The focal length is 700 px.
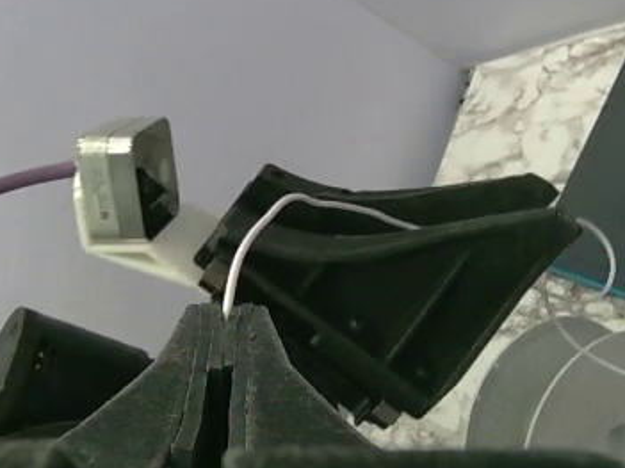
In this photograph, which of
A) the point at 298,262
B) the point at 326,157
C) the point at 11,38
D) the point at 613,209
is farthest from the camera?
the point at 326,157

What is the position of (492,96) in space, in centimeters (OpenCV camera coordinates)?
(26.4, -20.3, 104.8)

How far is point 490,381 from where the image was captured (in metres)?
0.569

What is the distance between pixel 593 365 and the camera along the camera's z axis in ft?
1.937

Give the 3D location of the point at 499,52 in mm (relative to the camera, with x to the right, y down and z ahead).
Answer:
(279, -273, 1066)

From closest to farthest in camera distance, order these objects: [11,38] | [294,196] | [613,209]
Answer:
[294,196]
[613,209]
[11,38]

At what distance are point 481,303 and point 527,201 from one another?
5.1 cm

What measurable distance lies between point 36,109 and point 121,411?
0.859 m

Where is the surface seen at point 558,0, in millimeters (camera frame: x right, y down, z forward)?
(309, -295, 896)

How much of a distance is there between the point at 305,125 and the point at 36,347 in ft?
2.635

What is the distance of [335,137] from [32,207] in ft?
1.472

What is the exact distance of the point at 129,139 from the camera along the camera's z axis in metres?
0.251

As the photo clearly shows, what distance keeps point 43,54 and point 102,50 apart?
0.075 metres

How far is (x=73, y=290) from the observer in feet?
2.896

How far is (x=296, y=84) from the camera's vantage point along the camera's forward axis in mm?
1025

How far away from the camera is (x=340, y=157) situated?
106.2cm

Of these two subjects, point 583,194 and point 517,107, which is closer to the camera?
point 583,194

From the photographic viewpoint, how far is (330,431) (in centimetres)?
7.9

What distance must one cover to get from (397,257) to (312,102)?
2.662 ft

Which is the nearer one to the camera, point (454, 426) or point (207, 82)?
point (454, 426)

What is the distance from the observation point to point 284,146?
1017 mm

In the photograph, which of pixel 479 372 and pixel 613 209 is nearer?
pixel 613 209

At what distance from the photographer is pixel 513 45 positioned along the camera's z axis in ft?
3.379
